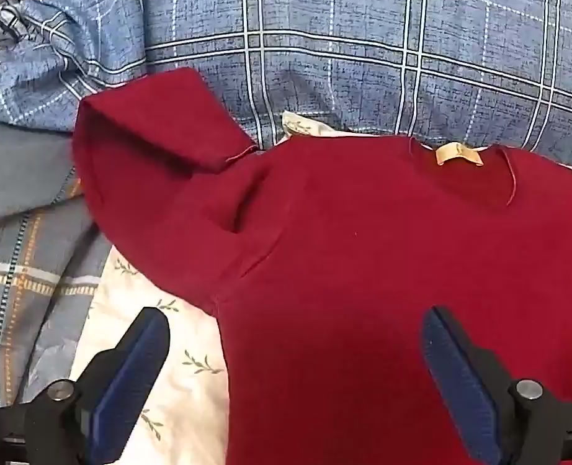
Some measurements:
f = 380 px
Operator: Is the camera closer to the surface at <291, 265> than to the surface at <84, 88>? Return a boolean.
Robot: True
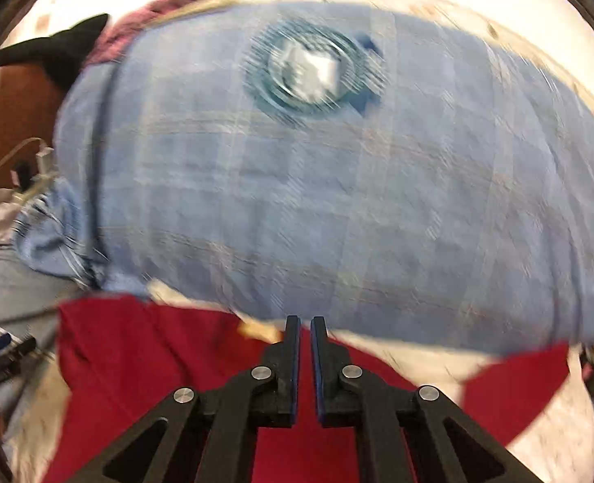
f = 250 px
Operator: Is the camera closer to the surface at <218, 311> than to the surface at <201, 363>? Return a boolean.
Robot: False
